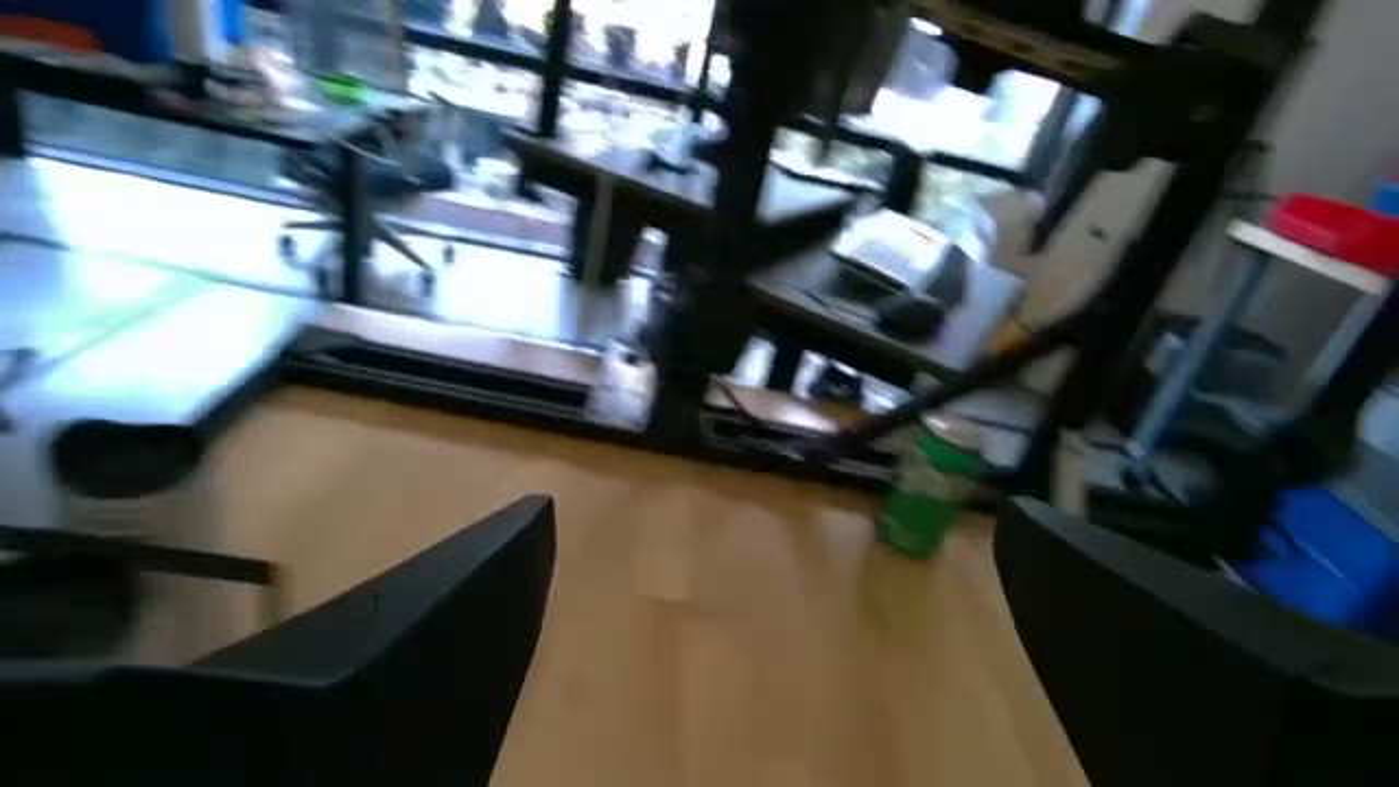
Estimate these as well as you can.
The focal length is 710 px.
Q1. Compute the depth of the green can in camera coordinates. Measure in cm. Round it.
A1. 58

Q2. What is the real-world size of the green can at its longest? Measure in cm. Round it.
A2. 13

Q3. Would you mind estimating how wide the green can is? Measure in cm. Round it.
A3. 6

